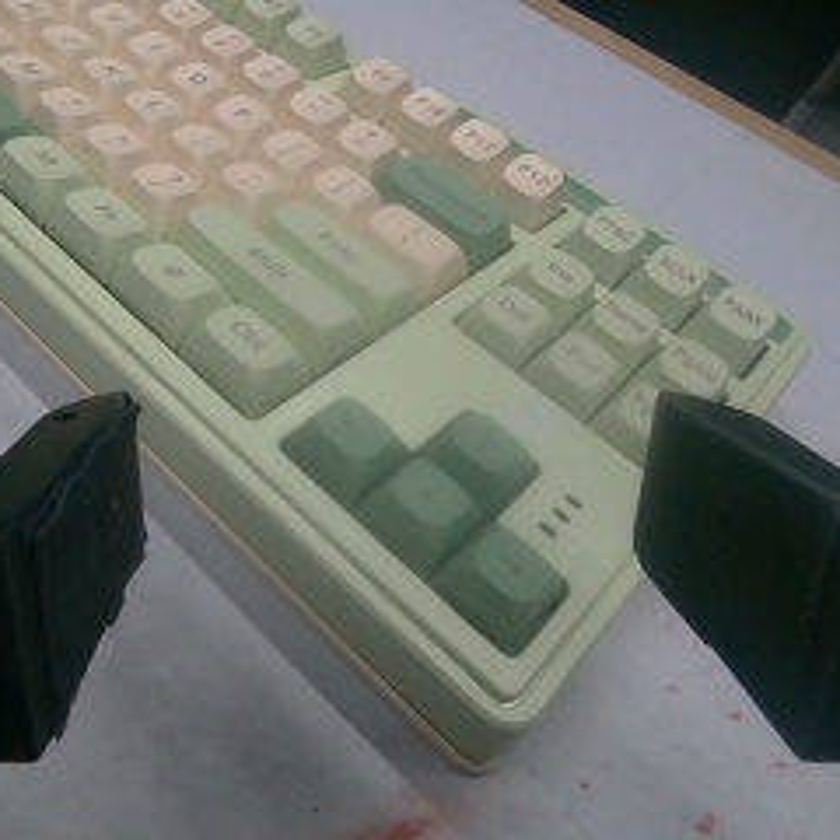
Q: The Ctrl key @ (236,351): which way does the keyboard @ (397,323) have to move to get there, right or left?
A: left
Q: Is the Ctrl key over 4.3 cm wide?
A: no
